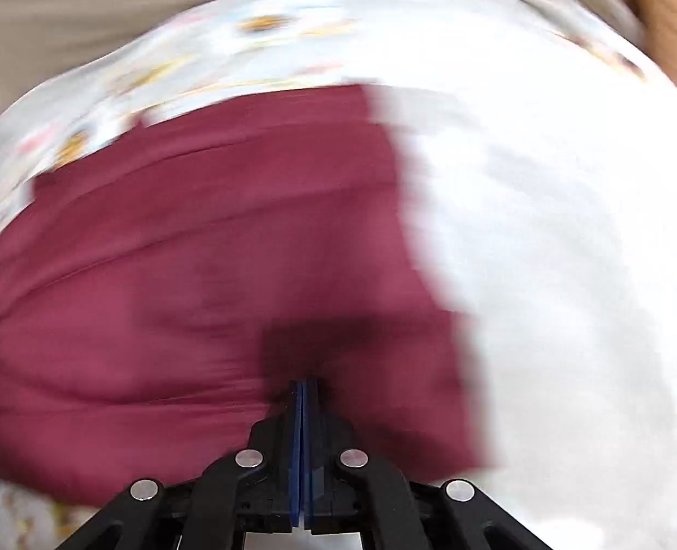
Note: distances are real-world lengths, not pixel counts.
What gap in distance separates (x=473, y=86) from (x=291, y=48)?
210mm

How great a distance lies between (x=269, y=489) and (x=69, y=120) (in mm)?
619

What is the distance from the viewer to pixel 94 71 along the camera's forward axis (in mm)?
405

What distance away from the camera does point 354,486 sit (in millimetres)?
66

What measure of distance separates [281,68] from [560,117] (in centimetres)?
29.4

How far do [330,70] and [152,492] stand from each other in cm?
36.7

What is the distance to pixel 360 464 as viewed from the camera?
70 millimetres

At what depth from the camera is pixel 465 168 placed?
0.228 metres

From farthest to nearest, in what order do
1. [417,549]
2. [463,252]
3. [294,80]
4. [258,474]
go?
[294,80] > [463,252] > [258,474] > [417,549]

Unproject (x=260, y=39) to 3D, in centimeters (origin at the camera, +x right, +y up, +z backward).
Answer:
(-9.0, 30.6, -34.2)

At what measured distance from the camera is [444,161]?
232 millimetres

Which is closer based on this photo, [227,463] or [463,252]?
[227,463]

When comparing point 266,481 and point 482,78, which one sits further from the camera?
point 482,78

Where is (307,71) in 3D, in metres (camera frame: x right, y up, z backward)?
(-0.028, 0.220, -0.311)

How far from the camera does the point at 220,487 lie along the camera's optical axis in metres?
0.058

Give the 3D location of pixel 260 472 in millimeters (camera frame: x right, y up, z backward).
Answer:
(-17, -45, -66)

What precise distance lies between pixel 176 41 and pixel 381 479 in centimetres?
56.1

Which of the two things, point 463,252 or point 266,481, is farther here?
point 463,252

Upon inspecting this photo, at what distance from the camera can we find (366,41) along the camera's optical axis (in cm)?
32.1

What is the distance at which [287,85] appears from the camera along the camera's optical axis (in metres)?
0.306

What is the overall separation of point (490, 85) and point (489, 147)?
10.1cm

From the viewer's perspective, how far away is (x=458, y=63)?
290mm

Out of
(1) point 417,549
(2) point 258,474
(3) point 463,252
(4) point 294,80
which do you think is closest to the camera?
(1) point 417,549
